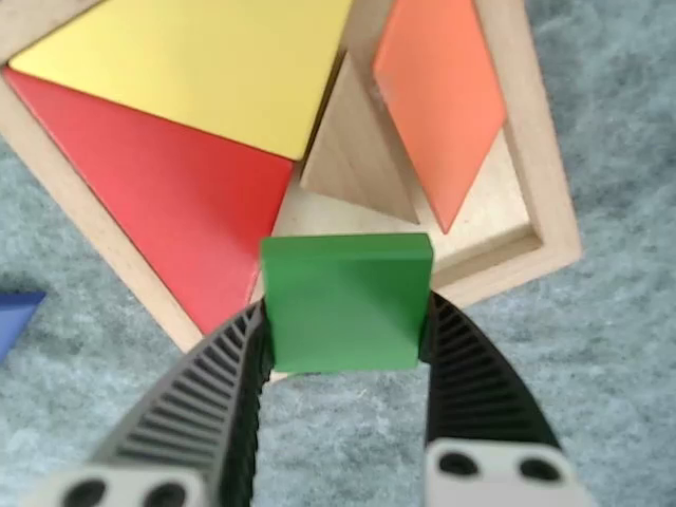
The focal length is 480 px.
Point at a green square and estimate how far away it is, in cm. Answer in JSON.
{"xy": [345, 304], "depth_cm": 11.1}
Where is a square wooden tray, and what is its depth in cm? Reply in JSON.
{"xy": [549, 202], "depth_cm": 12.8}
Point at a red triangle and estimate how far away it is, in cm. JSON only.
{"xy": [160, 202], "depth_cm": 12.3}
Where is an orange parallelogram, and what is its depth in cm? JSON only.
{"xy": [438, 95], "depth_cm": 11.2}
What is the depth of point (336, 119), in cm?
11.3
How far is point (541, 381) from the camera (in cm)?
17.1
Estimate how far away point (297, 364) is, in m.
0.12
